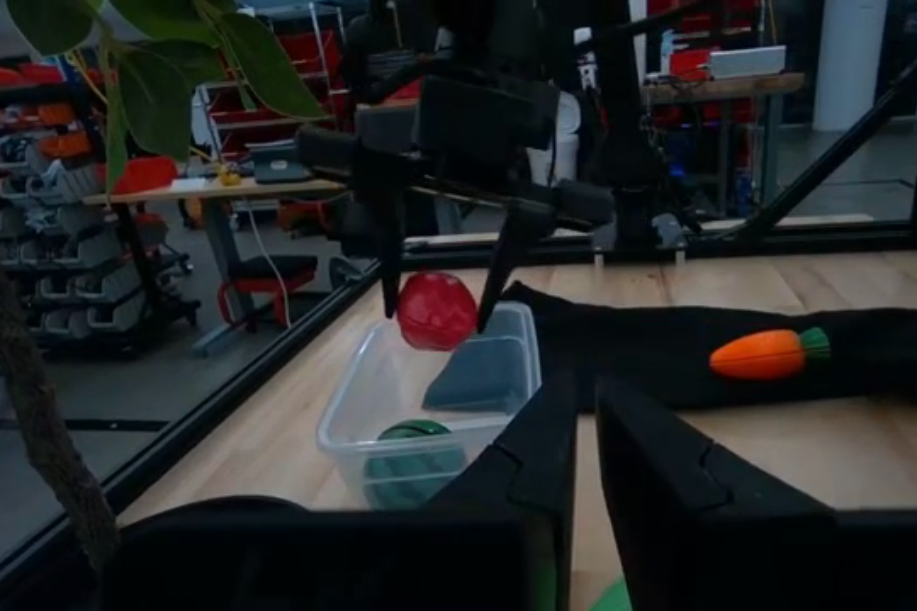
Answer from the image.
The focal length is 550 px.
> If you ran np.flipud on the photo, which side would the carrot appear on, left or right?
Right.
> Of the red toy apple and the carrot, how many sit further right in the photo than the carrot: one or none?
None.
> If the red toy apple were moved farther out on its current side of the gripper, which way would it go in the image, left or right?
Left.
